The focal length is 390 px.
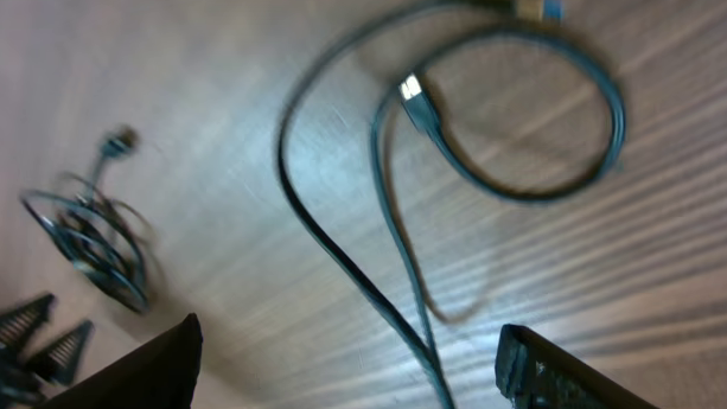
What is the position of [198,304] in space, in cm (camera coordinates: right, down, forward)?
(-17.3, 10.4, 39.8)

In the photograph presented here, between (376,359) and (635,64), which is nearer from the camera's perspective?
(635,64)

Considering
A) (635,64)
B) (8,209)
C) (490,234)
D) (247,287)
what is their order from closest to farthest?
(635,64) → (490,234) → (247,287) → (8,209)

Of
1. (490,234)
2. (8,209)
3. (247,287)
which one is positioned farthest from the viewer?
(8,209)

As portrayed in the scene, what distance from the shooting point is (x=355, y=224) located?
10.44 inches

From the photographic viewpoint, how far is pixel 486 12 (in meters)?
0.18

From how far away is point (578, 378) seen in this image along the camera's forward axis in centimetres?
6.7

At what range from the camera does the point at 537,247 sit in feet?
0.71

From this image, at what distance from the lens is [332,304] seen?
30.8 centimetres

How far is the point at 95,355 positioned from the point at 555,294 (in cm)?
68.9

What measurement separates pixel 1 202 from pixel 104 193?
271 mm

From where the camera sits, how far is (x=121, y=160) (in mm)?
355

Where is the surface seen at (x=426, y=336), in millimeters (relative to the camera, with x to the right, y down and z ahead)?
(45, 95, 279)

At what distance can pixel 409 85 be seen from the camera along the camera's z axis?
0.683 ft

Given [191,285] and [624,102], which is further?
[191,285]

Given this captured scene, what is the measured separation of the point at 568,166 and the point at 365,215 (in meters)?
0.12

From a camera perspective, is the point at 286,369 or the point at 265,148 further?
the point at 286,369

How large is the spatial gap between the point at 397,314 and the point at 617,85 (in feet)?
0.64

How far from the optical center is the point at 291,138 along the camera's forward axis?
0.847 feet

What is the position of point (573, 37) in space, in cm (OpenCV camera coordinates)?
(9.3, -7.4, 17.0)

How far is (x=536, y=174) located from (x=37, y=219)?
59.9 centimetres

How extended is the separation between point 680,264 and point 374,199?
162 mm

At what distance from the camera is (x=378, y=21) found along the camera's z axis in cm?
20.3
